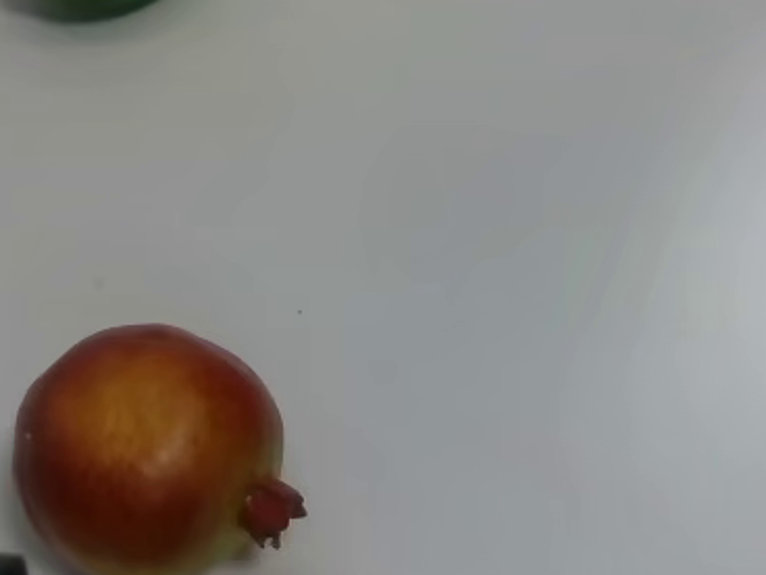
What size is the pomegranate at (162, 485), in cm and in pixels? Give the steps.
Actual span ≈ 7.4 cm
Endpoints: (94, 336), (202, 571)
Apparent span = √((202 - 94)² + (571 - 336)²) = 259 px
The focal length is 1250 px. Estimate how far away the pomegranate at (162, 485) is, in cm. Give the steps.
Distance from the camera = focal length × actual span / apparent span = 1250 × 7.4 / 259 = 35.7 cm
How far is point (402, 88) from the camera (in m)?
0.526
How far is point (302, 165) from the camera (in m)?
0.497
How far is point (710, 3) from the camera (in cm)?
55.4
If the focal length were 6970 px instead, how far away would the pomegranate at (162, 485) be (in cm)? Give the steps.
Distance from the camera = focal length × actual span / apparent span = 6970 × 7.4 / 259 = 199.1 cm
